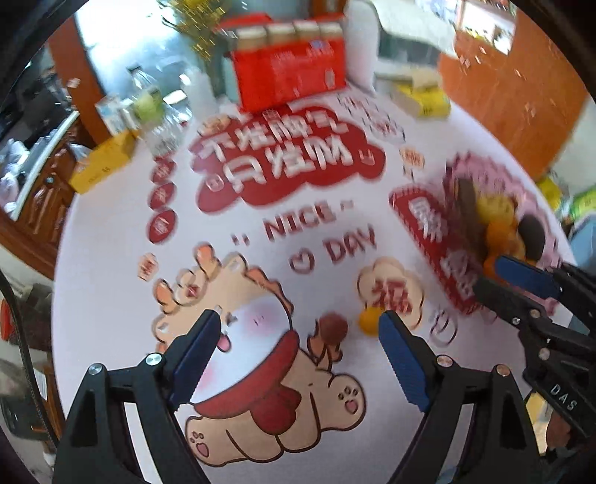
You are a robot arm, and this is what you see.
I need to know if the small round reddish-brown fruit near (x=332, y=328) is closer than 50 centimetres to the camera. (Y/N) Y
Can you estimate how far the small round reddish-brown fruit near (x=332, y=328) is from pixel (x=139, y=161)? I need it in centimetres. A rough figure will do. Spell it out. forty-nine centimetres
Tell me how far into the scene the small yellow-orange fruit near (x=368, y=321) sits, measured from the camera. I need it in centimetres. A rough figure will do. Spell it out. twenty-one centimetres
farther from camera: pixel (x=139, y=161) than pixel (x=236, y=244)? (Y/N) Y
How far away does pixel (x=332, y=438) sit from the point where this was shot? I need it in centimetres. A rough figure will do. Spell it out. eighteen centimetres
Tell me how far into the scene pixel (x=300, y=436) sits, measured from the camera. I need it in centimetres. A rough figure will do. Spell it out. eighteen centimetres
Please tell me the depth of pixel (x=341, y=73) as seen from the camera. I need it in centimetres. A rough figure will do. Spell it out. forty-three centimetres
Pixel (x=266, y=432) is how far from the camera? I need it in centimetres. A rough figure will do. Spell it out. eighteen centimetres
